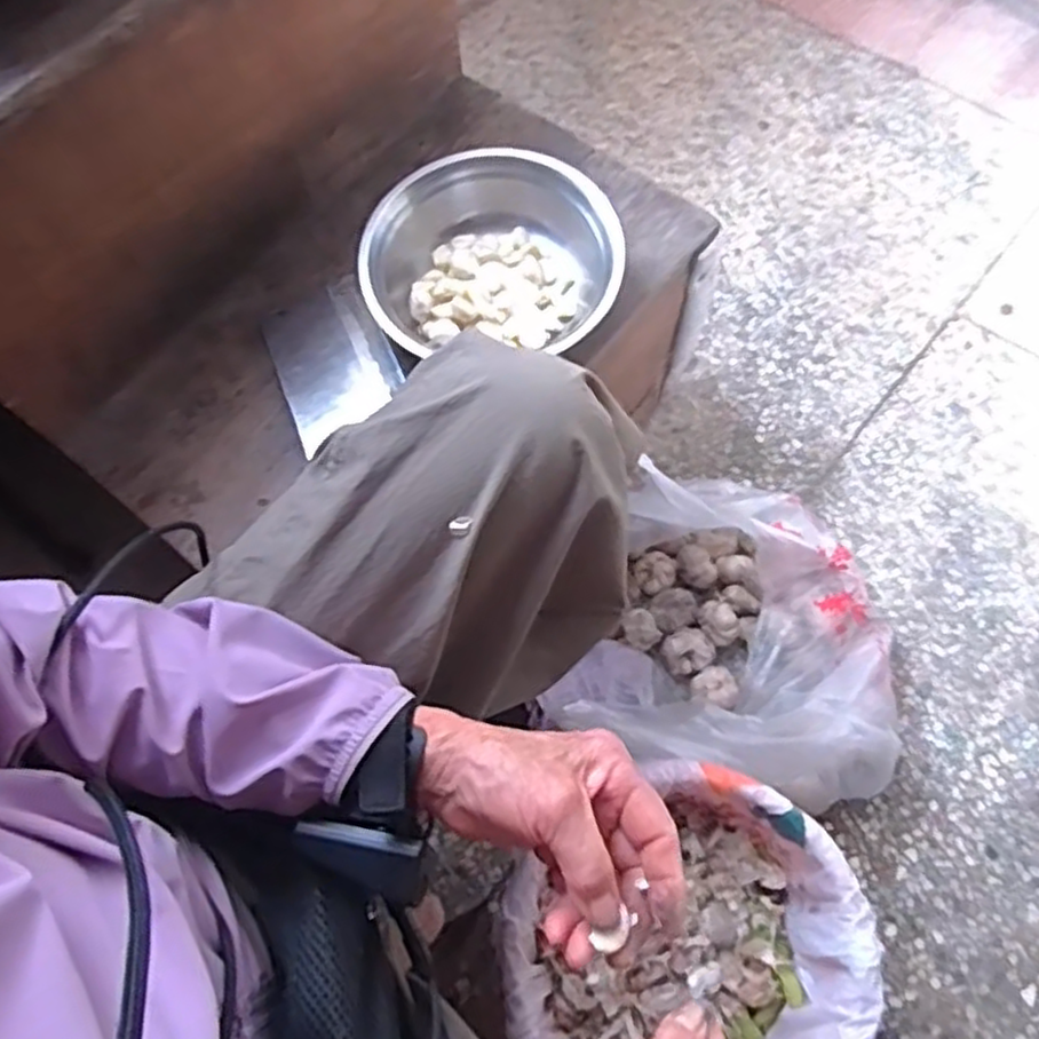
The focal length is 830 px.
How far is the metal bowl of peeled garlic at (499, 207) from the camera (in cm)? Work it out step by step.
Edges: (356, 256), (627, 255)
Actual size ~ 22.0 cm
Apparent size = sqrt((627 - 356)**2 + (256 - 255)**2) = 271 px
Distance from the camera = focal length * actual size / apparent size = 830 * 22.0 / 271 = 67.4 cm
